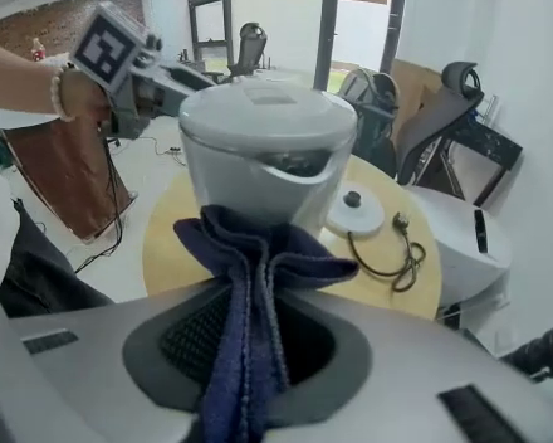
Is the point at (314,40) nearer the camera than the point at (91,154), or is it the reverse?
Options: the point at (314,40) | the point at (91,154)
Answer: the point at (91,154)
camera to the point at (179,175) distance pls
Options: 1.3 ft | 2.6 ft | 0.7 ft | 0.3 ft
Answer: 1.3 ft
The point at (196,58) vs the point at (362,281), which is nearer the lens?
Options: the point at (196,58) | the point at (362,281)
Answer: the point at (362,281)
